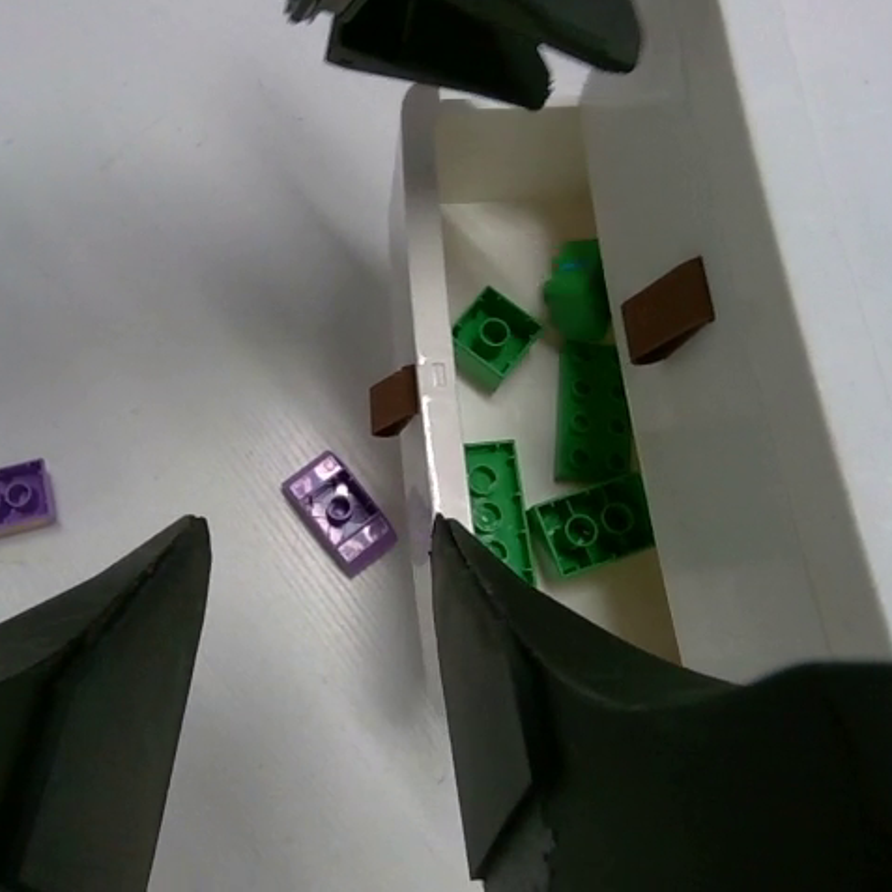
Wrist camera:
If the aim is to nudge the purple lego @ <322, 490> so it ends up nearer the studded green brick @ <588, 528>, should the gripper contact the purple lego @ <322, 490> on its left or right side from the camera's perspective?

left

With the camera looking straight north, which compass direction, east or west, leads from the purple lego @ <322, 490> toward the studded green brick @ <588, 528>?

east

